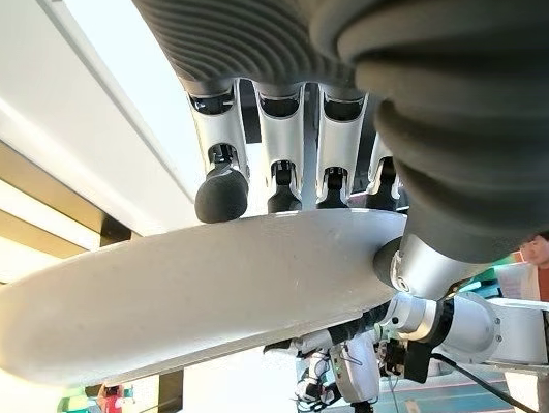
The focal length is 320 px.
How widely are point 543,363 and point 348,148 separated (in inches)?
13.76

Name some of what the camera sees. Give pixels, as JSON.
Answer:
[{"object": "plate", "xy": [191, 304]}]

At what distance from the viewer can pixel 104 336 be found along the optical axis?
0.335ft

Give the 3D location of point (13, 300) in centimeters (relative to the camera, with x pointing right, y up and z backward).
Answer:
(-8.1, -3.0, -10.6)

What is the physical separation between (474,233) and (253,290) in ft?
0.214

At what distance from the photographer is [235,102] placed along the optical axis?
4.99 inches

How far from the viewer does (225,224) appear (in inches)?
4.23

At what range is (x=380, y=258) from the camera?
10.8 cm

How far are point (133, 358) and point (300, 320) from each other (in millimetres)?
56

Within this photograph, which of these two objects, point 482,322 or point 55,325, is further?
point 482,322

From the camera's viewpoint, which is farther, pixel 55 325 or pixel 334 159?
pixel 334 159

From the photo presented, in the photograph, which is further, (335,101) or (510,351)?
(510,351)

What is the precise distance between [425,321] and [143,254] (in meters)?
0.296

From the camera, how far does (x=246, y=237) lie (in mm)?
106

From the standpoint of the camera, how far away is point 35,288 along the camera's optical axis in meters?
0.105

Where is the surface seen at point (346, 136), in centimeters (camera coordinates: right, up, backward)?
(3.1, 3.0, -14.0)

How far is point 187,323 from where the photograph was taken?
3.94 inches

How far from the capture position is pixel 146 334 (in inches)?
3.96
